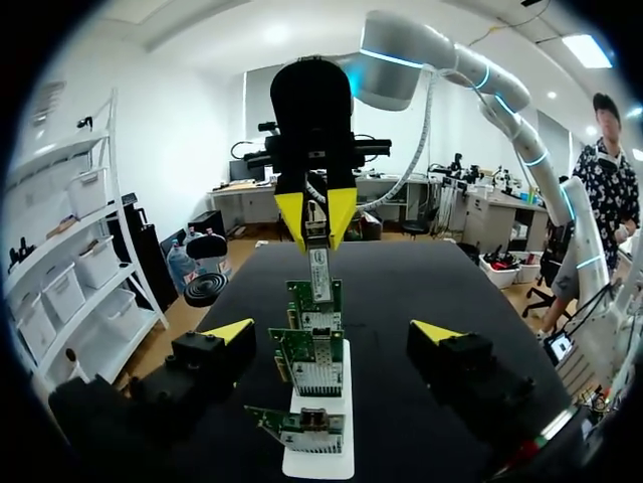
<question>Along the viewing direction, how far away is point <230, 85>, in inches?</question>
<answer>roughly 92.0 in</answer>
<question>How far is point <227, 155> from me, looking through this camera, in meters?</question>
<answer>roughly 2.753 m</answer>
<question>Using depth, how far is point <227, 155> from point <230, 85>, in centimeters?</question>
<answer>roughly 123.1 cm</answer>
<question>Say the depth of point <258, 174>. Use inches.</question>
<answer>roughly 112.0 in</answer>
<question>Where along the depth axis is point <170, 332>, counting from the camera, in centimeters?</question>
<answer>roughly 115.1 cm</answer>
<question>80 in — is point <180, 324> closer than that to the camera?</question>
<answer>yes</answer>
